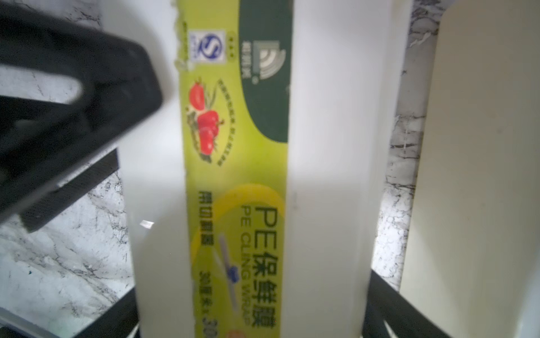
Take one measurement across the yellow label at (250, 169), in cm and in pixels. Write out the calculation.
True size ≈ 3.0 cm
Edge pixels: (186, 169), (286, 169)
Size in pixels = 286 − 186 = 100 px
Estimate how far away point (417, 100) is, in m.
0.132
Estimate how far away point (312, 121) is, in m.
0.054
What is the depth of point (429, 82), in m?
0.129
